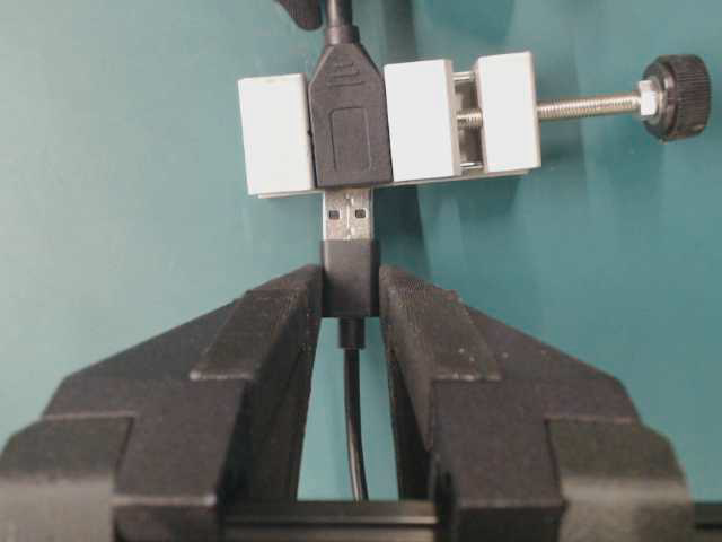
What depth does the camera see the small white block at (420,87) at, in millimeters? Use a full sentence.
In this image, the depth of the small white block at (420,87) is roughly 146 millimeters.

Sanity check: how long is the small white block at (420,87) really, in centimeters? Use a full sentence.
Based on the photo, the length of the small white block at (420,87) is estimated at 2.3 centimeters.

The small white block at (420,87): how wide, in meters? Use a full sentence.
From the image, the width of the small white block at (420,87) is estimated at 0.013 meters.

